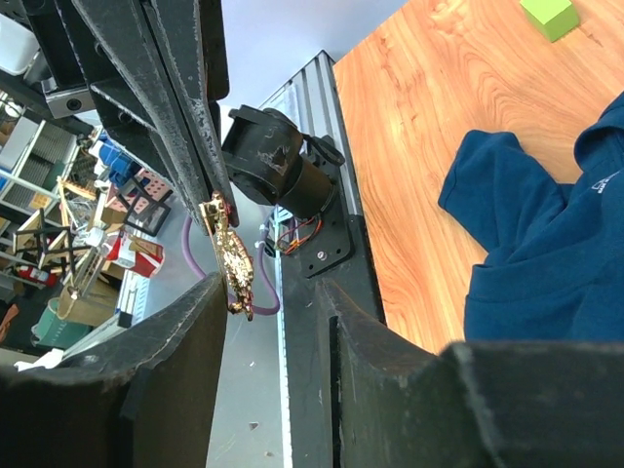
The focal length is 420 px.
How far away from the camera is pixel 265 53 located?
27.12 inches

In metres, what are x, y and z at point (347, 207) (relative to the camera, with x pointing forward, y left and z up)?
(0.488, -0.040, 0.031)

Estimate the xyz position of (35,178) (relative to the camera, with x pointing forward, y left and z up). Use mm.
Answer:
(3876, 2688, 536)

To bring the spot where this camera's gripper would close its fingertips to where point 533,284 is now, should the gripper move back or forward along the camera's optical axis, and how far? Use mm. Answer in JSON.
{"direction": "forward", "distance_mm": 96}

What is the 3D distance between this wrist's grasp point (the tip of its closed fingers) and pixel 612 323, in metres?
0.149

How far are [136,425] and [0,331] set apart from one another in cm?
444.6

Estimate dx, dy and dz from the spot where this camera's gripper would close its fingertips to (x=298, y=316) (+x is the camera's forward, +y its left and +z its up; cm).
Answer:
(31.3, 0.0, -7.3)

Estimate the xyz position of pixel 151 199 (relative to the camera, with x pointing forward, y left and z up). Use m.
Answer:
(0.847, 0.333, 0.072)

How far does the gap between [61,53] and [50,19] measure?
0.045ft

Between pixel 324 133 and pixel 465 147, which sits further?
pixel 324 133

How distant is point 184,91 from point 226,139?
0.988 feet

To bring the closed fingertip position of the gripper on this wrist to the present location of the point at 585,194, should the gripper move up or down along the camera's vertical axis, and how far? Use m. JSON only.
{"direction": "up", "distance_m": 0.039}

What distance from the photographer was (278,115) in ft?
1.418

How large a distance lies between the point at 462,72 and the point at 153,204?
63.9 centimetres

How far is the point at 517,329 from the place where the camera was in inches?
9.77

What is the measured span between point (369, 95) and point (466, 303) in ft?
1.162

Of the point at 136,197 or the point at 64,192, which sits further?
the point at 64,192

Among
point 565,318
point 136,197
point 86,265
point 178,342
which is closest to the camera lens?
point 178,342

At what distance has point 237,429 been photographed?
45.3 centimetres

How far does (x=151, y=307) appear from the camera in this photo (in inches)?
28.36

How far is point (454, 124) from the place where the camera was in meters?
0.432

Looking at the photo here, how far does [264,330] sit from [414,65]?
36.8 centimetres

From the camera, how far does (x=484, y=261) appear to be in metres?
0.349

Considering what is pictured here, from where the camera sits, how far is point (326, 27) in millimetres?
660

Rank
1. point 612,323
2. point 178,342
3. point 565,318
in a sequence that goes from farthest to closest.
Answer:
1. point 565,318
2. point 612,323
3. point 178,342

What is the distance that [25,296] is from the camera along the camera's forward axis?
149.07 inches

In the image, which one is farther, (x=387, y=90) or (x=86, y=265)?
(x=86, y=265)
